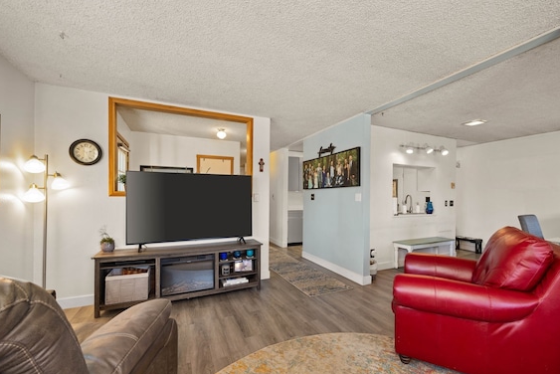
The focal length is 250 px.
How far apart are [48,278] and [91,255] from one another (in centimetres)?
42

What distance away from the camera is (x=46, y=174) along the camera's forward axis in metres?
2.66

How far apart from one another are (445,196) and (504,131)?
147 centimetres

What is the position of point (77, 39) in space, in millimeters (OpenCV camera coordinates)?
(-1513, -1101, 1966)

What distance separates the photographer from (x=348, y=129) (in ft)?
12.5

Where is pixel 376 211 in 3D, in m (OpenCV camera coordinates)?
(1.63, 0.42, 4.10)

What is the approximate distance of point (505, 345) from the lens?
1.35m

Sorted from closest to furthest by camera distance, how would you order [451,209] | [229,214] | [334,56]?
[334,56] < [229,214] < [451,209]

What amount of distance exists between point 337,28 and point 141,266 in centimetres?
293

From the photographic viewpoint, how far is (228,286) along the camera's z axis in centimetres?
304

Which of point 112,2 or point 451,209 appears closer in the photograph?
point 112,2

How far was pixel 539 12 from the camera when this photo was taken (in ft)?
5.00

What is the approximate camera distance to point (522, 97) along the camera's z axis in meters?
2.85

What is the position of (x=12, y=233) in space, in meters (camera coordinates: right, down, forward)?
(-2.42, 0.43, 2.35)

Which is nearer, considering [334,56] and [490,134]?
[334,56]

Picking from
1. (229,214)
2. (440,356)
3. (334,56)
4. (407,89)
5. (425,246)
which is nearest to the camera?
(440,356)

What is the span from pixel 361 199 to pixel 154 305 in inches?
113

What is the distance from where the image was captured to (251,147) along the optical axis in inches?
141

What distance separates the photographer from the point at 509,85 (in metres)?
2.52

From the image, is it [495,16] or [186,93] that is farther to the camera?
[186,93]

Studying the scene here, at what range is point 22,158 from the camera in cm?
250

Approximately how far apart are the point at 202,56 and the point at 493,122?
172 inches

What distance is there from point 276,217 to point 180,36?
4.85 m
